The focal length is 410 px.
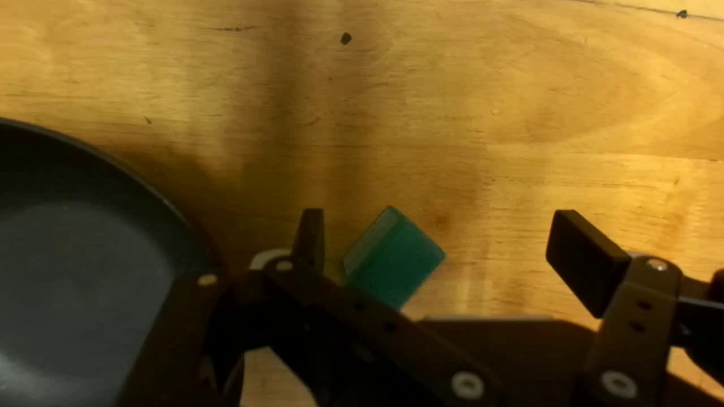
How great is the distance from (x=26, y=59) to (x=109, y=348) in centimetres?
14.1

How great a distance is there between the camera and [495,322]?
0.095m

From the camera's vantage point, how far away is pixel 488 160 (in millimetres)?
218

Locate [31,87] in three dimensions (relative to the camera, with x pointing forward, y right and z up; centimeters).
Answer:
(19.0, -15.2, 5.4)

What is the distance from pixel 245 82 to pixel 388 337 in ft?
0.530

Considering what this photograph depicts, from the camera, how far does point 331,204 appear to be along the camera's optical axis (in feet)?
0.699

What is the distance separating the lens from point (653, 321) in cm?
8.6

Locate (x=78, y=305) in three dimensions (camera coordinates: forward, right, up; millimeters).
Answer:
(202, -139, -49)

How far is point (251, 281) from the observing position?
0.373 feet

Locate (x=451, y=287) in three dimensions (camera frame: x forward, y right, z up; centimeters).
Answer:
(22.4, 4.7, -4.4)

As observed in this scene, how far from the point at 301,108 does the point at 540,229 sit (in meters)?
0.142

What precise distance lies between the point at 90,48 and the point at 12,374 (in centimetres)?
15.9

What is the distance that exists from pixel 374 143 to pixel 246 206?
7.2 centimetres

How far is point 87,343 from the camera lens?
0.673ft

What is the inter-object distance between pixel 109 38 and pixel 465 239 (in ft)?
0.653

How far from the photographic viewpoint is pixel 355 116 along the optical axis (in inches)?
8.29

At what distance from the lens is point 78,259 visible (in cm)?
19.9

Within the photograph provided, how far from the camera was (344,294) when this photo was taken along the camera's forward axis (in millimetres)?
94
